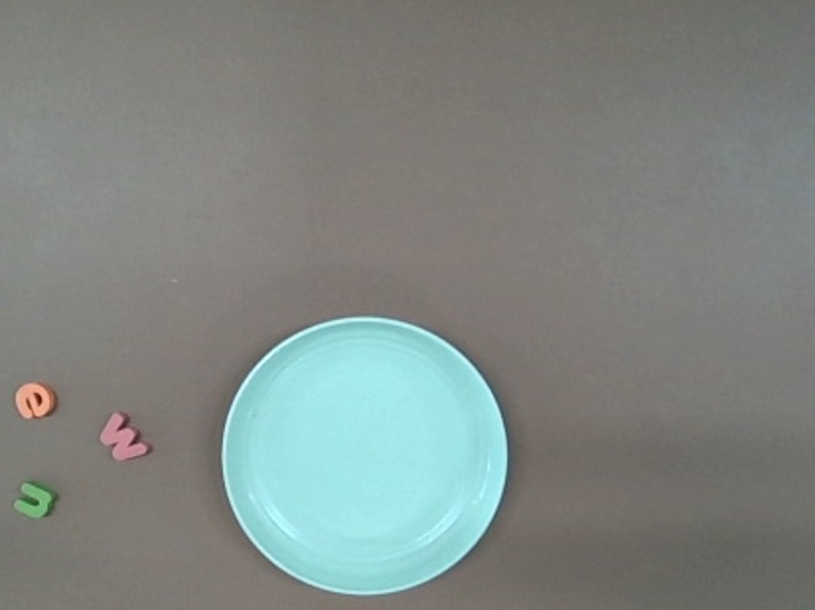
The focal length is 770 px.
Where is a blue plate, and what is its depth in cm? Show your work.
Pixel: (364, 447)
Endpoints: (223, 456), (506, 456)
Size in the image = 506 - 223 = 283 px
Real size ≈ 19.7 cm
Distance = focal length × real size / size in the image = 770 × 19.7 / 283 = 53.6 cm
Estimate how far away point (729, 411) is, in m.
0.54
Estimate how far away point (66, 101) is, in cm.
52.4
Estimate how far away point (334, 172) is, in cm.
52.5
